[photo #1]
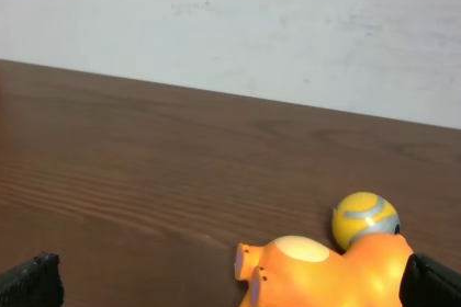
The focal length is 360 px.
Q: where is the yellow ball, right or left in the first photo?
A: Right.
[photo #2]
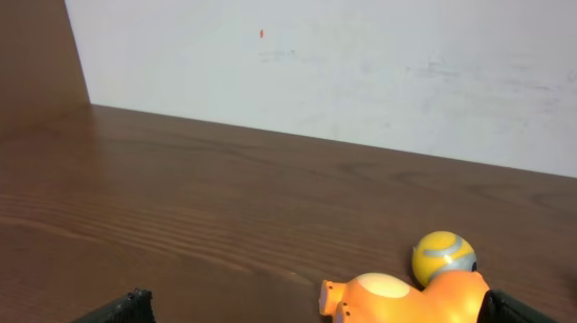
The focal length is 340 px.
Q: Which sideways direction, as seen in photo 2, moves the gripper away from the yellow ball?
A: Left.
